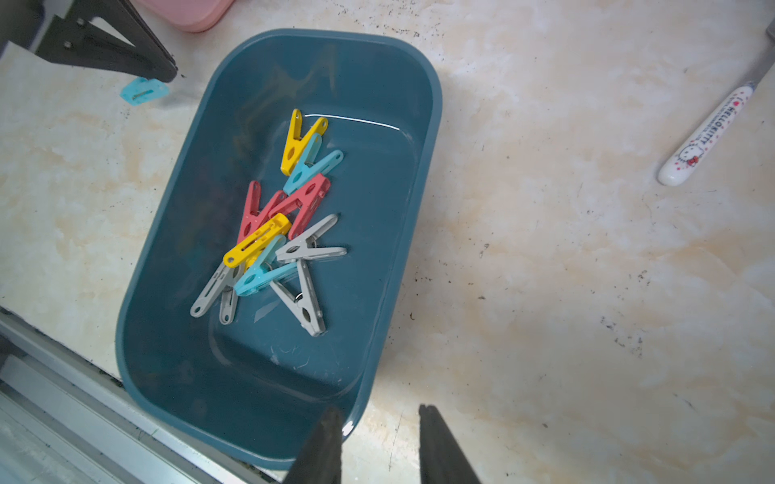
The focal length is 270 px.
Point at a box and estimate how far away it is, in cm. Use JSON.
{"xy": [335, 83], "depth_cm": 23.1}
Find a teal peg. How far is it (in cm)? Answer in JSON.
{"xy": [144, 89], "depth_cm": 25.9}
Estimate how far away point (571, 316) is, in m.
0.181
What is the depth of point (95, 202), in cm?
27.1
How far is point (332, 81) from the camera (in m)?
0.229
